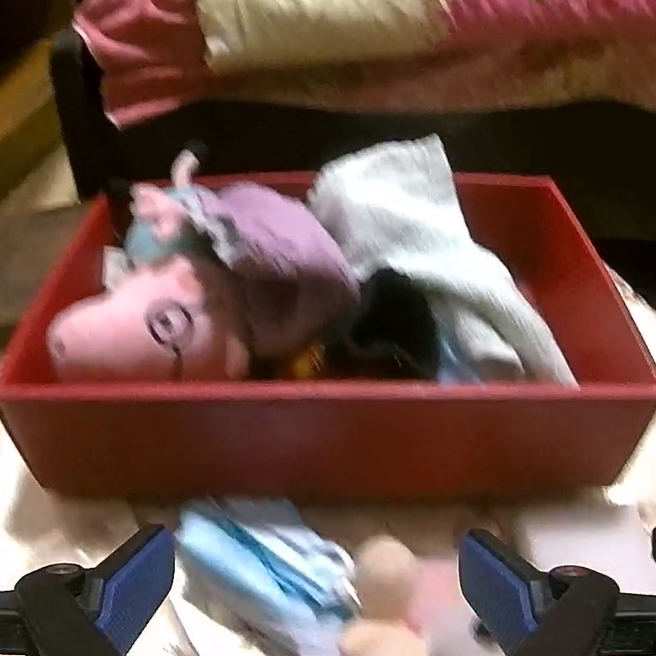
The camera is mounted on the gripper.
How wide must the gripper open to fit around the pale blue cloth seen at column 278, row 576?
Answer:
47 millimeters
What is the true 3D distance from the pale blue cloth seen at column 278, row 576 to the plush toy seen at column 265, row 269?
Answer:
125 millimeters
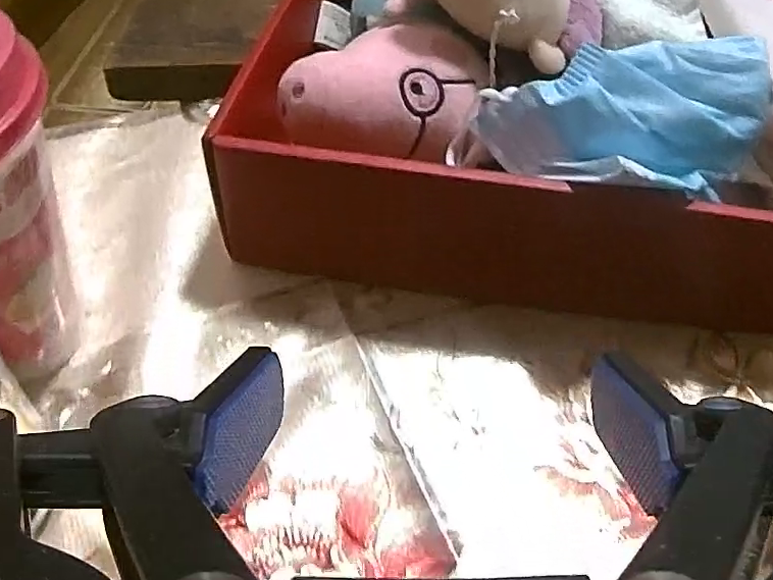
What is the true 3D distance from the red cardboard box seen at column 492, row 236 to the pale blue cloth seen at column 656, row 113?
Answer:
78 millimeters
